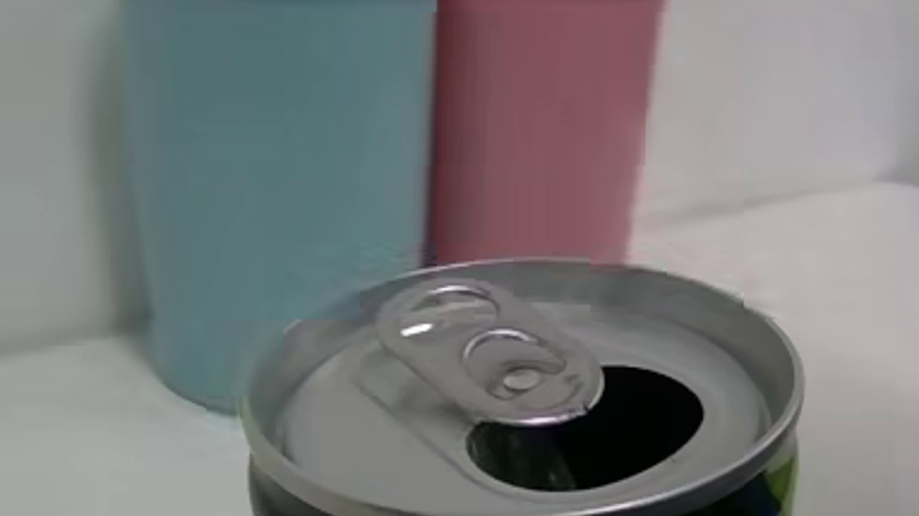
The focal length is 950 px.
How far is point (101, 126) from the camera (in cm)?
53.5
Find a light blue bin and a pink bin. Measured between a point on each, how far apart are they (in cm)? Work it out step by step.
Light blue bin: pixel (274, 140), depth ≈ 44.1 cm
Pink bin: pixel (541, 104), depth ≈ 53.9 cm
Difference in the image plane ≈ 13.0 cm
Depth difference = 53.9 − 44.1 = 9.8 cm
Straight-line distance = √(difference in the image plane² + depth difference²) = √(13.0² + 9.8²) = 16.3 cm
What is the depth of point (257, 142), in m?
0.440
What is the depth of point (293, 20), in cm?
41.8
